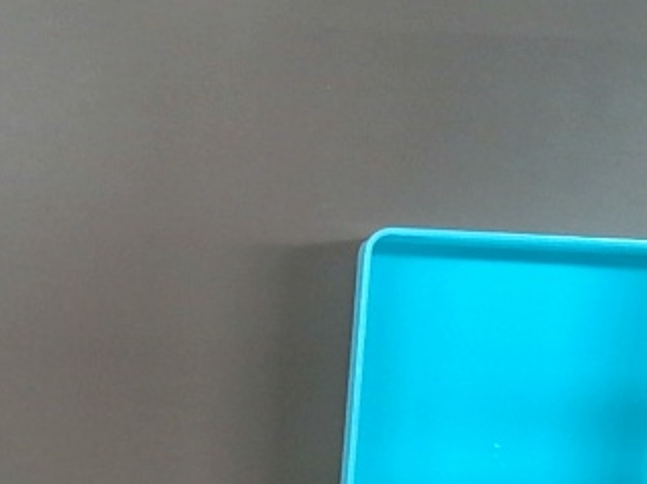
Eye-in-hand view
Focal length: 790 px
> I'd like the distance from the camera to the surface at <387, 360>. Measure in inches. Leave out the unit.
23.0
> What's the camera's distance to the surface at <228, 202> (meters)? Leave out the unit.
0.569
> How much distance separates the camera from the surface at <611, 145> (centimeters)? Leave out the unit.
59.3
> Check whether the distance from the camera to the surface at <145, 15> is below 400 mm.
No.
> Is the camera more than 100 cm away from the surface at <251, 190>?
No.
